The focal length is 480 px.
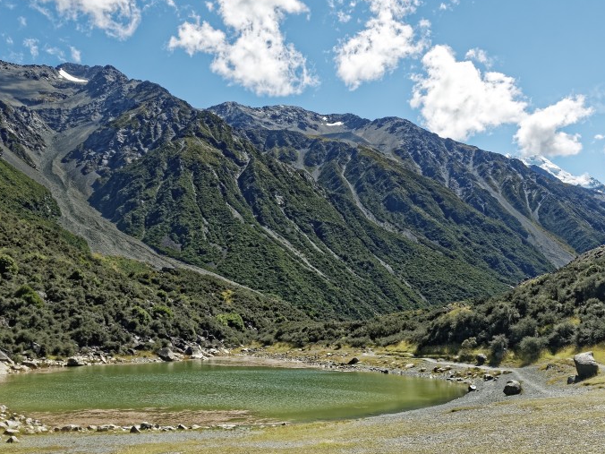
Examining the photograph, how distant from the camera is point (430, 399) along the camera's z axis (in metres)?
45.4

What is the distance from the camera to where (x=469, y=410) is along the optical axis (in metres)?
34.3

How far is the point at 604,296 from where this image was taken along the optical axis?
67.5 m

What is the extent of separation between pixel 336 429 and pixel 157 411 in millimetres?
17050

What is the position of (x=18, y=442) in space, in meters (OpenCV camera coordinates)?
(-15.77, 11.97, 26.63)

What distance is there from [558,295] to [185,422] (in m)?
63.1

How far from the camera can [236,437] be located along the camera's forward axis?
28914mm

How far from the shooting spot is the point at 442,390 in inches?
2014

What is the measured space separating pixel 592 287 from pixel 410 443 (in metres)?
59.3

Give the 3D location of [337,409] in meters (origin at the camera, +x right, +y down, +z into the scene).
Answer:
(2.99, 15.45, 40.91)

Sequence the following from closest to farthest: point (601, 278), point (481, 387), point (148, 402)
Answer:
point (148, 402), point (481, 387), point (601, 278)

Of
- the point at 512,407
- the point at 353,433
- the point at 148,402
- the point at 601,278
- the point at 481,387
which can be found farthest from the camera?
the point at 601,278

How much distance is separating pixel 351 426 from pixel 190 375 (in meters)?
40.6

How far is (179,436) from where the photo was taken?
30.0 metres

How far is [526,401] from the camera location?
117 ft

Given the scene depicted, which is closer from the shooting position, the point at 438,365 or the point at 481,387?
the point at 481,387

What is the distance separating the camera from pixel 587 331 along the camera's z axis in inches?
2319

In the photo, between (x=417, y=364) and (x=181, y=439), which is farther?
(x=417, y=364)

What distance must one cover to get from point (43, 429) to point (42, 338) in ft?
166

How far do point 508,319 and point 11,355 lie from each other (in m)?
72.7

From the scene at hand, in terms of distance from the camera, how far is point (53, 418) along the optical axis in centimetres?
3506

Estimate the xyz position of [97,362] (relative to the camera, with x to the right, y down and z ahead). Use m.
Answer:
(-33.74, 22.21, 79.07)

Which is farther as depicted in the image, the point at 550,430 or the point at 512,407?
the point at 512,407
